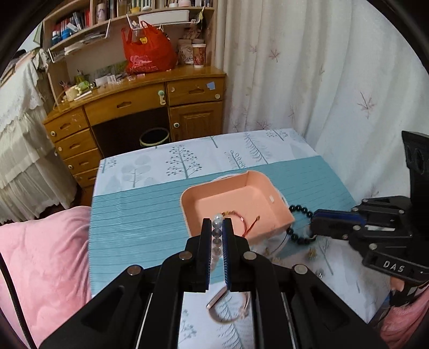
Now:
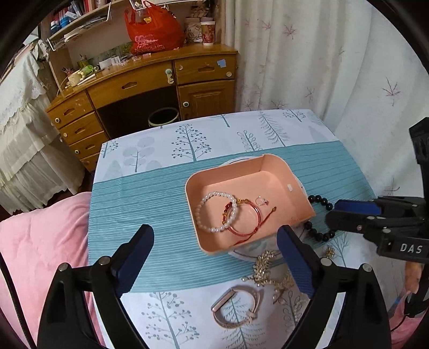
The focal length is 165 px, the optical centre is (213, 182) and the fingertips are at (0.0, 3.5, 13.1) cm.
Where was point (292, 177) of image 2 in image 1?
[274, 190]
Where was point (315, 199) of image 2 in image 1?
[295, 208]
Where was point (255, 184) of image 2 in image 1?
[241, 197]
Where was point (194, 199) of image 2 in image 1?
[188, 211]
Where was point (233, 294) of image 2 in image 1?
[225, 293]
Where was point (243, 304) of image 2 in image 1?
[235, 302]
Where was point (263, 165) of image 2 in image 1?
[248, 180]
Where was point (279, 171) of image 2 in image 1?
[262, 186]
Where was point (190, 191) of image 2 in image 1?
[185, 203]
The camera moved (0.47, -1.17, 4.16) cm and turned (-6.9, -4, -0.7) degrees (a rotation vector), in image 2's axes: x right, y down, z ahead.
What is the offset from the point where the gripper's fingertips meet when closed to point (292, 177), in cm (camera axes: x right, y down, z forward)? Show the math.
Same point in image 1: (274, 190)
Lens distortion: small
Without the rotation = (274, 190) rotated by (6.9, 4, 0.7) degrees = (288, 171)
Disparity in y = 171 - 177 = -6 px, too small to triangulate
Depth ≈ 25.3 cm
Right of the camera ≈ 13.2 cm
Down from the camera ≈ -0.8 cm
From the fingertips = (right, down, depth) - fingertips = (13.2, -0.8, 25.3) - (0.0, 3.5, 13.1) = (13.2, -4.3, 12.2) cm
Would the fingertips close on that exact spot? no
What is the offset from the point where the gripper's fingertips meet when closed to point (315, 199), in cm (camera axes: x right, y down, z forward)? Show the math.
Same point in image 1: (295, 208)
Lens distortion: too large to triangulate
Depth ≈ 27.1 cm
Right of the camera ≈ 19.3 cm
Down from the camera ≈ 3.3 cm
From the fingertips = (right, down, depth) - fingertips = (19.3, 3.3, 27.1) - (0.0, 3.5, 13.1) = (19.3, -0.2, 14.0) cm
Would the fingertips close on that exact spot? no
